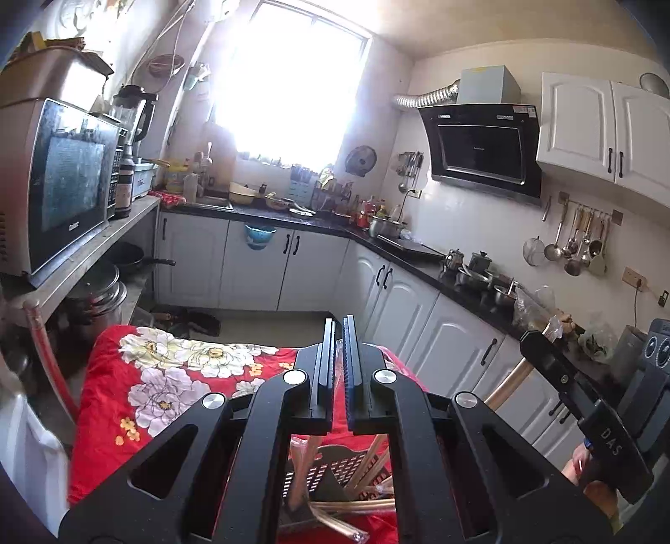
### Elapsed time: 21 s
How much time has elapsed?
21 seconds have elapsed.

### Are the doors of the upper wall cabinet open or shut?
The upper cabinet doors are shut.

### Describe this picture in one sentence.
A dark two-jawed gripper is held over a table with a flowery cloth and a basket of long utensils, in a kitchen with cabinets, a range hood and a bright window.

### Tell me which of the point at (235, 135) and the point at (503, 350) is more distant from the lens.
The point at (235, 135)

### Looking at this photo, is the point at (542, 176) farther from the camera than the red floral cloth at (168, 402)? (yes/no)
Yes

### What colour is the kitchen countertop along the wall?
Black

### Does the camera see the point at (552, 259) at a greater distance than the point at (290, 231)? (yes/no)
No

